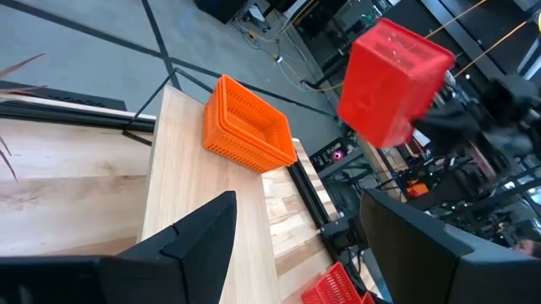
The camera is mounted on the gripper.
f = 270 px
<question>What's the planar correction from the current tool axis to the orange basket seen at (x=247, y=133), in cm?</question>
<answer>4.8 left, 5.1 down</answer>
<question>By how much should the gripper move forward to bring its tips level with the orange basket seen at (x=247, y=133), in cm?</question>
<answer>28.4</answer>
